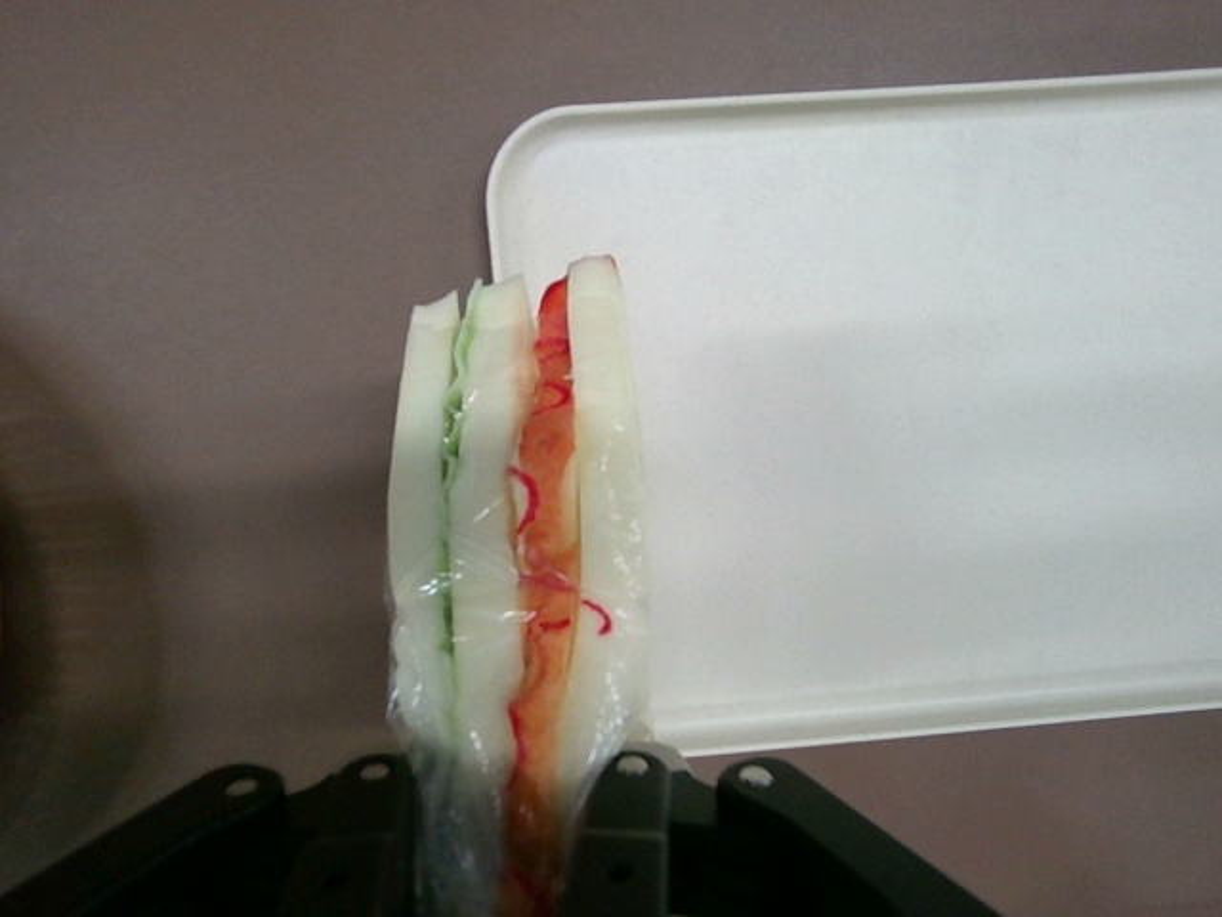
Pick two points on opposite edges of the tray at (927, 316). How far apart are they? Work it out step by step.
Real size ≈ 27.6 cm
Edge pixels: (851, 92), (888, 737)
Size in pixels = √((888 - 851)² + (737 - 92)²) = 646 px
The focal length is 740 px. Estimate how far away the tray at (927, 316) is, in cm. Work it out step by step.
Distance from the camera = focal length · real size / size in pixels = 740 · 27.6 / 646 = 31.6 cm
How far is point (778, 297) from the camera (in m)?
0.301
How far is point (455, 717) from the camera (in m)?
0.130
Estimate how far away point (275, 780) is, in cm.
11.4
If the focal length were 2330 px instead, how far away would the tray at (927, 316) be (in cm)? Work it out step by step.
Distance from the camera = focal length · real size / size in pixels = 2330 · 27.6 / 646 = 99.5 cm
